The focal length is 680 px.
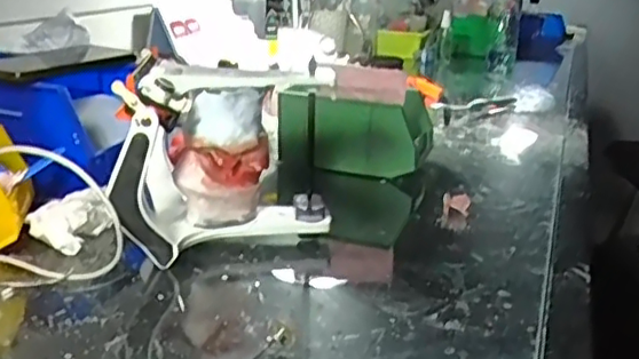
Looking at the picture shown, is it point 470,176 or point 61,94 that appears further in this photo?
point 470,176

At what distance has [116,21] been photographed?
3.519ft

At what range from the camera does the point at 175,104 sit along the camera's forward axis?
506mm

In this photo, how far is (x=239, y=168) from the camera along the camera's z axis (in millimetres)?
570

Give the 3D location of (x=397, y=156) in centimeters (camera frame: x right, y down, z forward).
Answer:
(8.9, -2.7, 77.6)

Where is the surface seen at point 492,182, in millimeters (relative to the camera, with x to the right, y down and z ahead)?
(197, 3, 778)

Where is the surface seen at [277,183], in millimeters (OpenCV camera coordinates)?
(-51, 5, 837)

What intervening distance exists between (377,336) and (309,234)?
0.16 meters

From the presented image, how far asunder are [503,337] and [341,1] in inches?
51.24

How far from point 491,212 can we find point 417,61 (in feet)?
3.37

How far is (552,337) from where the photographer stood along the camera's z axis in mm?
468

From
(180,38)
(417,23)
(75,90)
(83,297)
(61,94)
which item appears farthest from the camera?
(417,23)

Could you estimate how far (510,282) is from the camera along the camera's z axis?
21.12 inches

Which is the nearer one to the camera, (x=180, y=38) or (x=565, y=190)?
(x=565, y=190)

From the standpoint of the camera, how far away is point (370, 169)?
0.79 meters

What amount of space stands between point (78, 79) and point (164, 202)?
0.21m

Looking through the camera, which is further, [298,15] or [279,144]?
[298,15]

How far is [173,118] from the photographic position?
0.51 metres

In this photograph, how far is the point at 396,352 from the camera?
0.45m

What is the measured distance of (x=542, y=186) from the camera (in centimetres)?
77.6

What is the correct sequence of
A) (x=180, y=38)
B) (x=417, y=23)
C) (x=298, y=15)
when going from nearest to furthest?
(x=180, y=38) < (x=298, y=15) < (x=417, y=23)

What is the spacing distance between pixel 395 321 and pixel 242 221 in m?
0.17

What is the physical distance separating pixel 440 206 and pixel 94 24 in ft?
2.31
